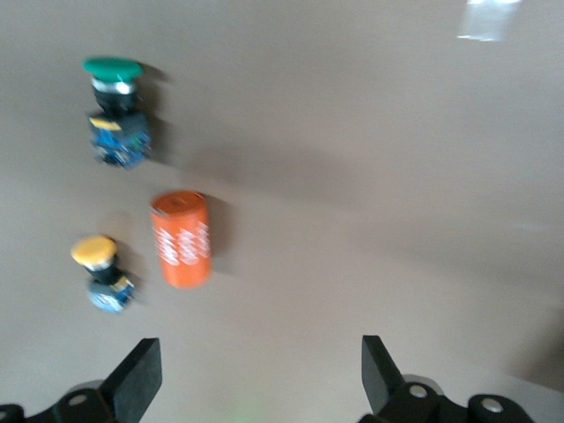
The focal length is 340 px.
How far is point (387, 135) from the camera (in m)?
0.24
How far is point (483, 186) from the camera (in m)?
0.24
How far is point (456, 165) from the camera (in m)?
0.24
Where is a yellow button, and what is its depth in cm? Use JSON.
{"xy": [97, 250], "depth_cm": 35.2}
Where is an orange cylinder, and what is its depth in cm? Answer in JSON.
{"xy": [179, 213], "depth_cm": 28.0}
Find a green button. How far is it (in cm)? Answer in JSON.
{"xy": [108, 70], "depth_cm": 23.9}
